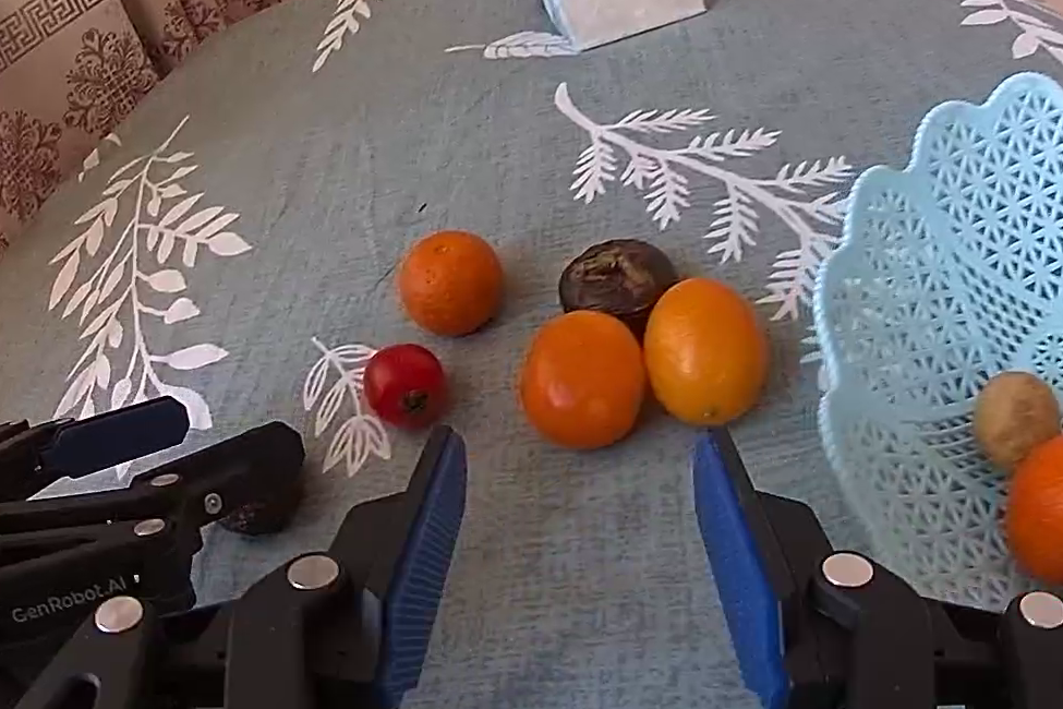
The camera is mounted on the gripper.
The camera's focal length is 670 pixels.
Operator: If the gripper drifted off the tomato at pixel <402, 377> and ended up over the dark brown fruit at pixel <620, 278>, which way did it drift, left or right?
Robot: right
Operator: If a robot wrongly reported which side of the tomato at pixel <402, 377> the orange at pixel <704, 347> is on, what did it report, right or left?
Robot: left
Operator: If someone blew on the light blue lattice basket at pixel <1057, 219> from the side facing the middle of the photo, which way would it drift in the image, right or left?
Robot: right
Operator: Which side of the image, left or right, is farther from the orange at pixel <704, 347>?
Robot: left
